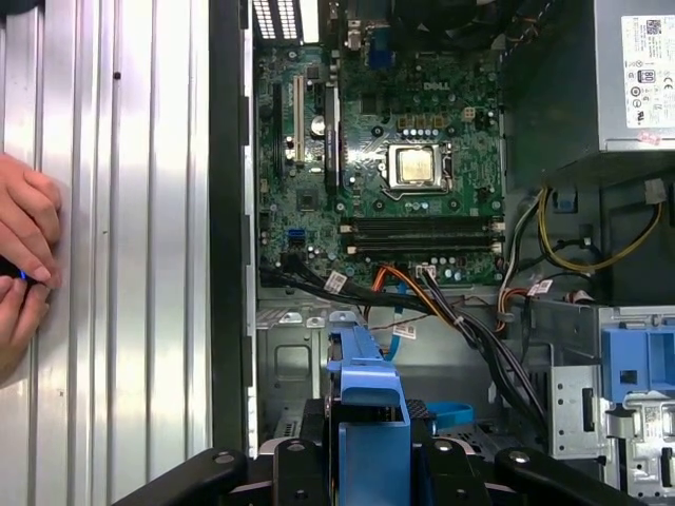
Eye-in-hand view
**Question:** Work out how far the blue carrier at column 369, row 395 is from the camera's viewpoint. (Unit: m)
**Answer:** Somewhere near 0.126 m.

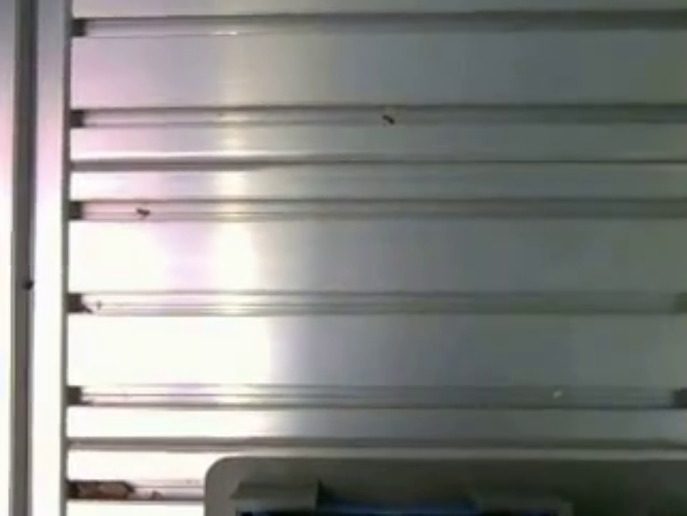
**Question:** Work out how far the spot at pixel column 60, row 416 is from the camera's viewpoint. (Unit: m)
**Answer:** Somewhere near 0.355 m.

